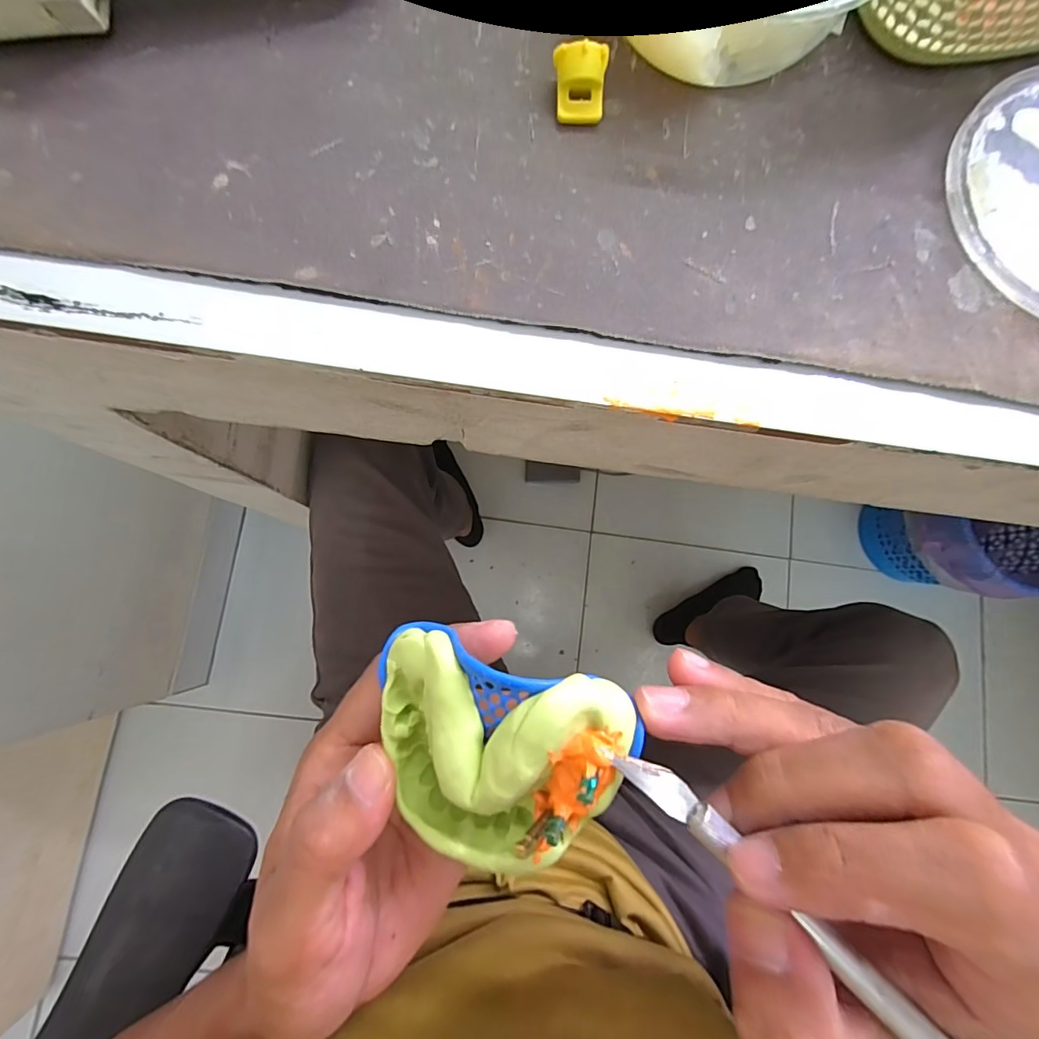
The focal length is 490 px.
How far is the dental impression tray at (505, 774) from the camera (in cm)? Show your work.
Opposite edges: (381, 739), (644, 739)
Real size ≈ 7.0 cm
Apparent size = 644 - 381 = 263 px
Depth = focal length * real size / apparent size = 490 * 7.0 / 263 = 13.0 cm
